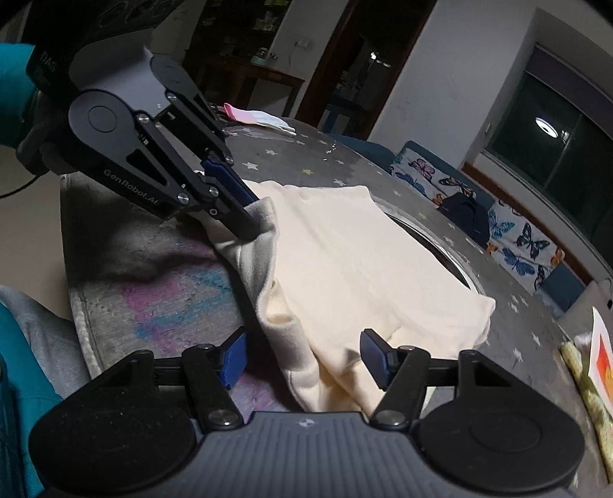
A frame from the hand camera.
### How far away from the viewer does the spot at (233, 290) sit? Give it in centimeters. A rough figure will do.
20cm

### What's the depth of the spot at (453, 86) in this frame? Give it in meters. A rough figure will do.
1.60m

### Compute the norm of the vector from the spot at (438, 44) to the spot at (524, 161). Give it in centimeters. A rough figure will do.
129cm

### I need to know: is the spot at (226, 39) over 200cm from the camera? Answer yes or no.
yes

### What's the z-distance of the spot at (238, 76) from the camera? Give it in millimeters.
2044mm

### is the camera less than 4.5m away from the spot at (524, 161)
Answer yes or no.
yes

